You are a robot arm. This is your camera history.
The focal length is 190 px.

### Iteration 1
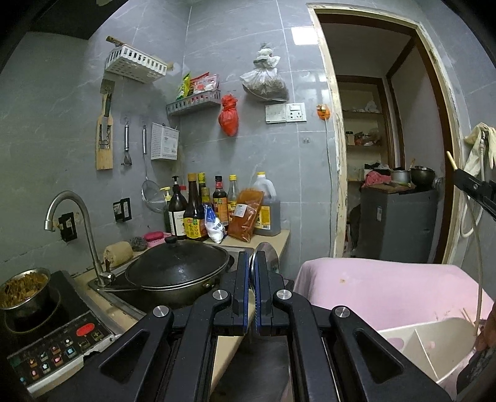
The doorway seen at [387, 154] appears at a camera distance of 159.1cm.
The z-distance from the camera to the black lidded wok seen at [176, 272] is 40.1cm.

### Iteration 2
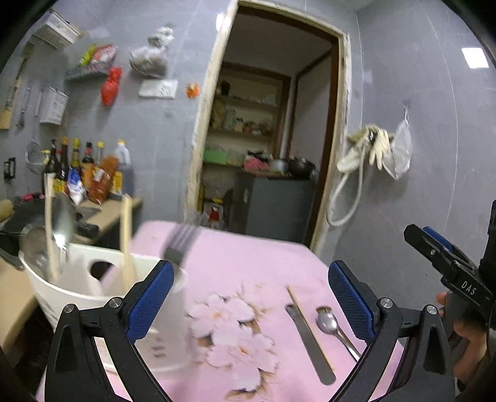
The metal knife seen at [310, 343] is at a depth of 21.0cm.

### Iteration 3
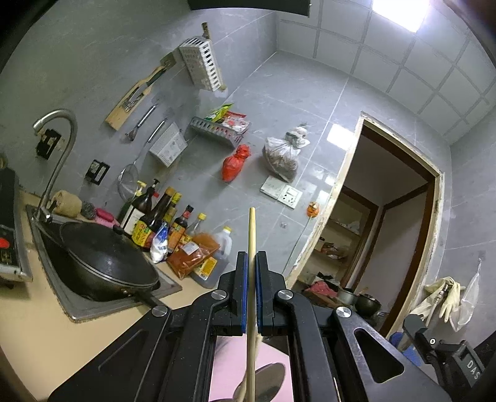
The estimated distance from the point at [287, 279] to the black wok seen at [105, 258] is 67.3cm.
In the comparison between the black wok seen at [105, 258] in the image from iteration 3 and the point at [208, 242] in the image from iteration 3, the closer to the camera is the black wok seen at [105, 258] in the image from iteration 3.
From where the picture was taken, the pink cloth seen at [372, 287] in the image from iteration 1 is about 32.3cm away.
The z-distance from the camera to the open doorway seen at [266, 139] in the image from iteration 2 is 212.9cm.
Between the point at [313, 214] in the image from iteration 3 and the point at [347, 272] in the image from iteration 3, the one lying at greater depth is the point at [347, 272] in the image from iteration 3.
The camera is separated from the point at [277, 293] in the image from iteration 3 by 7.8cm.
